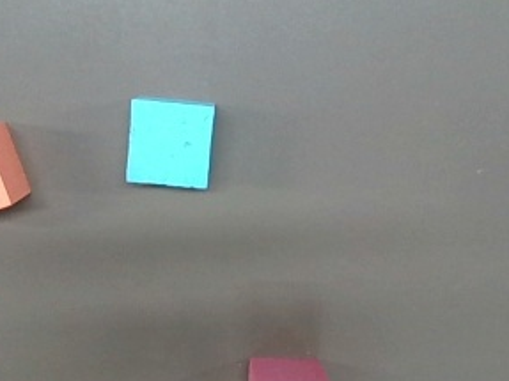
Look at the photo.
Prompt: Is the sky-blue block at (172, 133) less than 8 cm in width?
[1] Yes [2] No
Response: 1

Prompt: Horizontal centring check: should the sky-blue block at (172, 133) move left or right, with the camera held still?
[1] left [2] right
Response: 2

